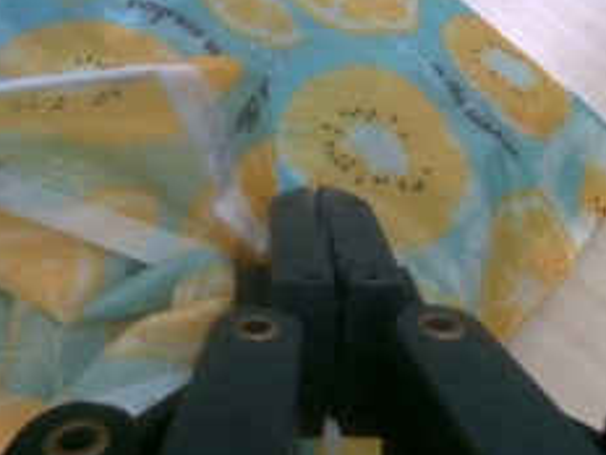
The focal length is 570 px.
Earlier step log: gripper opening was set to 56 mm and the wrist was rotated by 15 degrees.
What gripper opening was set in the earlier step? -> The gripper opening was set to 56 mm.
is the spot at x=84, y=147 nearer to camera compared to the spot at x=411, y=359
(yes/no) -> No
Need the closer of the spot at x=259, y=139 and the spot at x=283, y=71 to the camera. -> spot at x=259, y=139
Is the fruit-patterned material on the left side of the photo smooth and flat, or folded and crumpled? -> Folded and crumpled
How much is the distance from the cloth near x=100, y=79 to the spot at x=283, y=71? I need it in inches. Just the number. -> 2.1
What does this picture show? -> A dark gripper reaches over a blue, fruit-patterned sheet of material that lies partly folded on a pale wood-look surface.
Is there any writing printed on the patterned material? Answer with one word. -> Yes
